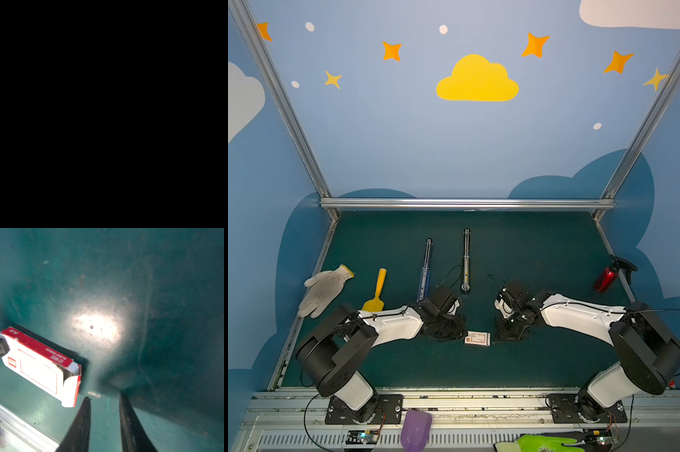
distance from camera to the green table at (194, 325)? Give it in inches. Answer in JSON.
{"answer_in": 2.4}
In three-dimensional space, how far apart are the spot at (63, 388) and the green table at (194, 325)? Give it in inches. Answer in JSON.
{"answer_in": 3.8}
At what distance from the camera does the spot at (81, 445) appear? Give it in inches. Answer in JSON.
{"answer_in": 3.0}
Check: the spot at (139, 411) nearer than 6in to camera? Answer in JSON.
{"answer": true}
